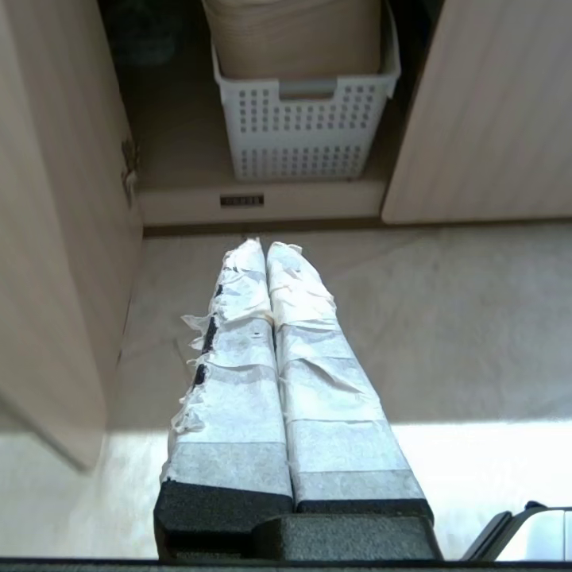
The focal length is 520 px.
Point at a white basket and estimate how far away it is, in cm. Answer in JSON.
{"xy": [300, 137], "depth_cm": 80.6}
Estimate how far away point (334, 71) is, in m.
0.74
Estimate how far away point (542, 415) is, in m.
0.72
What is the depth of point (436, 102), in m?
0.66
